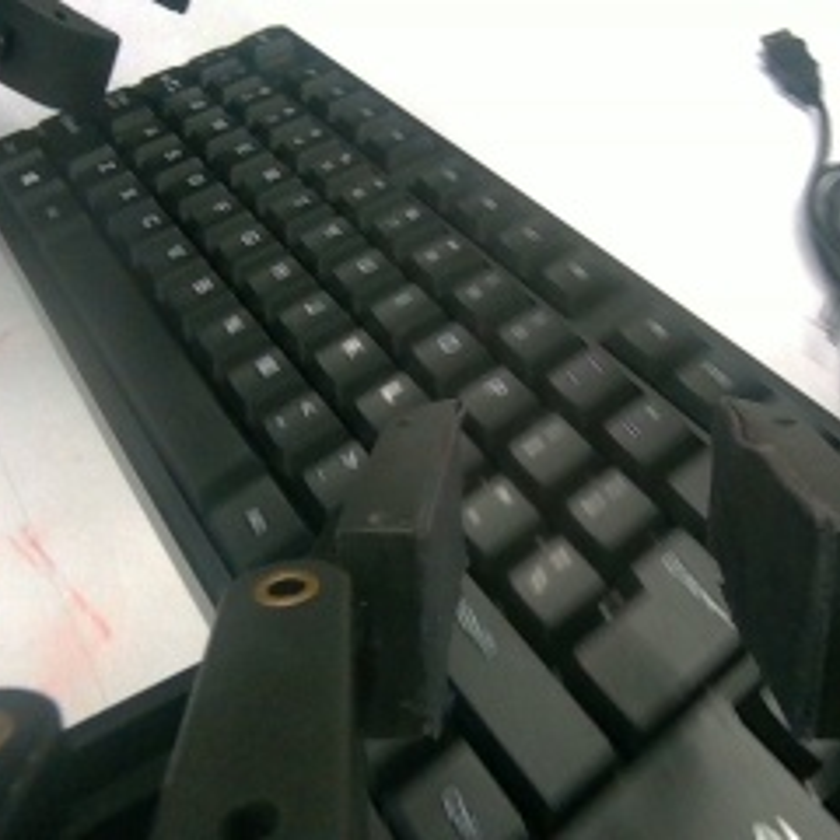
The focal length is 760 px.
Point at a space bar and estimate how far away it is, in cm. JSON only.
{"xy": [208, 460], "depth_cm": 16.8}
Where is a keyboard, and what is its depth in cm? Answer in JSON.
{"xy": [295, 274], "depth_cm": 20.3}
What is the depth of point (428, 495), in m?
0.08
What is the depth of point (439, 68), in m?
0.31
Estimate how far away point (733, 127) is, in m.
0.27
